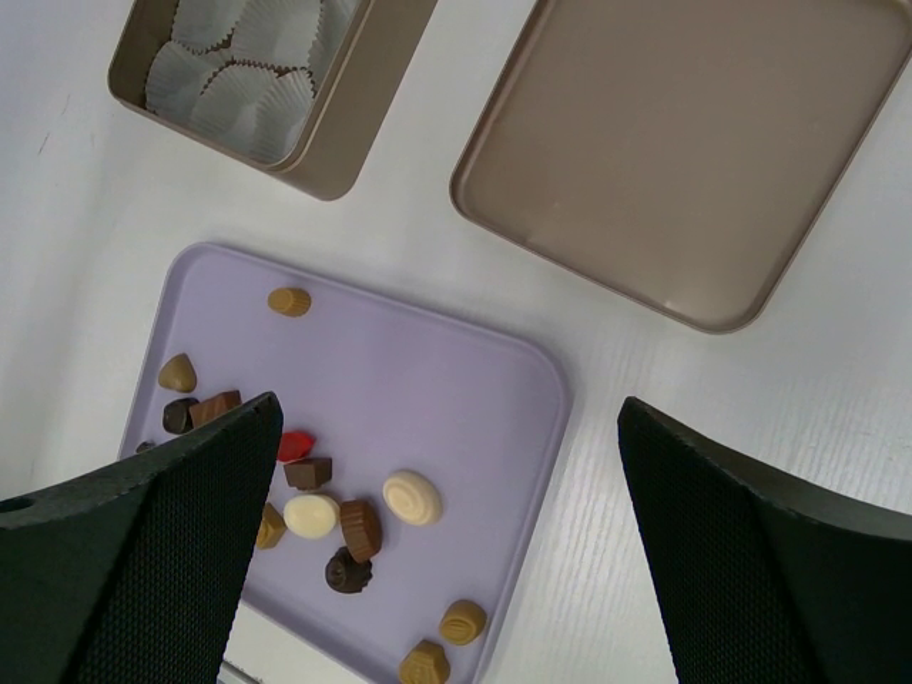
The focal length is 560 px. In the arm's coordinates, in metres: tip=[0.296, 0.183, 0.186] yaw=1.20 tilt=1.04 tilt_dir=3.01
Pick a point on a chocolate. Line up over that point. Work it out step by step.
Chocolate: at (349, 576)
Where the gripper would land: (572, 408)
Offset right in the image ~ -0.132 m
Offset up in the image ~ -0.101 m
Image right, in the arm's axes = (cos(yaw), sin(yaw)) = (cos(1.20), sin(1.20)) = (0.362, 0.932)
Image up, in the arm's axes = (-sin(yaw), cos(yaw)) = (-0.932, 0.362)
Move = offset right * image right + offset up * image up = -0.132 * (0.362, 0.932) + (-0.101) * (-0.932, 0.362) = (0.046, -0.160) m
Goal = tip + move = (0.296, 0.183) + (0.046, -0.160) = (0.342, 0.023) m
Distance to move = sqrt(0.046**2 + (-0.160)**2) = 0.166 m
Already lined up (within 0.02 m)? 0.166 >= 0.02, so no
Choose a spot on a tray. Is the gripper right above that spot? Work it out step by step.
Tray: at (663, 146)
Where the gripper would land: (572, 408)
Offset right in the image ~ 0.053 m
Offset up in the image ~ 0.141 m
Image right, in the arm's axes = (cos(yaw), sin(yaw)) = (cos(1.20), sin(1.20)) = (0.362, 0.932)
Image up, in the arm's axes = (-sin(yaw), cos(yaw)) = (-0.932, 0.362)
Move = offset right * image right + offset up * image up = 0.053 * (0.362, 0.932) + 0.141 * (-0.932, 0.362) = (-0.112, 0.100) m
Goal = tip + move = (0.296, 0.183) + (-0.112, 0.100) = (0.184, 0.283) m
Distance to move = sqrt((-0.112)**2 + 0.100**2) = 0.150 m
Lined up (within 0.02 m)? 0.150 >= 0.02, so no
